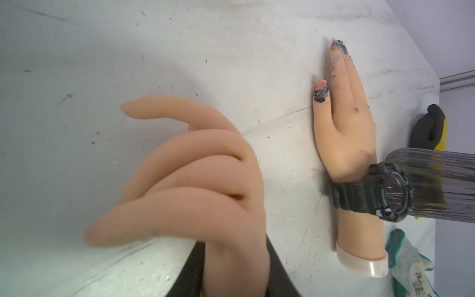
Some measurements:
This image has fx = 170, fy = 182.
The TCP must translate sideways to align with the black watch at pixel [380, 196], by 13.8 cm to the right.
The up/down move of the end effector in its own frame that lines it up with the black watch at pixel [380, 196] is 2.2 cm down.
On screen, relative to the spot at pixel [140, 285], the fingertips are higher.
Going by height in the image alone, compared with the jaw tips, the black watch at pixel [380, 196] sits higher.
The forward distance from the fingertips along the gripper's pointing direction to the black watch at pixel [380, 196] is 5.8 cm.
